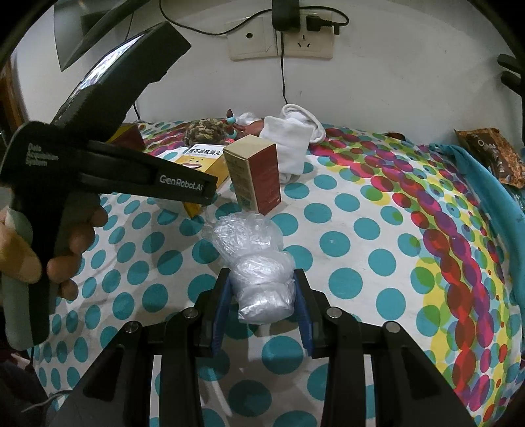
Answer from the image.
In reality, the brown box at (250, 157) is four centimetres wide.
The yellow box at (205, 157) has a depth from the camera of nineteen centimetres.
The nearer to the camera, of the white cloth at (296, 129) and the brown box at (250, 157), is the brown box.
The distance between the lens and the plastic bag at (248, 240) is eleven centimetres.
